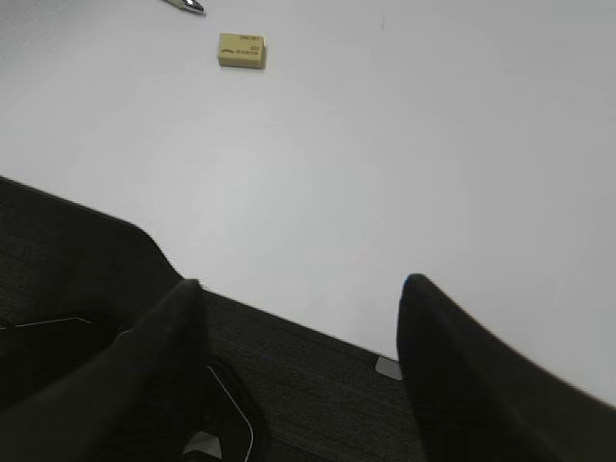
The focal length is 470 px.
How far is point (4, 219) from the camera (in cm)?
103.0
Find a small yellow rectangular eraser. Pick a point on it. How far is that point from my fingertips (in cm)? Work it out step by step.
Where the fingertips would meet: pixel (305, 312), depth: about 12.1 cm
Small yellow rectangular eraser: pixel (241, 50), depth: about 34.2 cm
Forward = object depth - fingertip depth = 34.2 - 12.1 = 22.1 cm
Right of the fingertips: about -4.9 cm
Down from the fingertips: about -14.3 cm
Distance = sqrt(forward^2 + right^2 + down^2) = sqrt(22.1^2 + (-4.9)^2 + (-14.3)^2) = 26.8 cm
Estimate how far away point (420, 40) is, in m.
0.361
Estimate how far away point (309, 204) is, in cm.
32.1
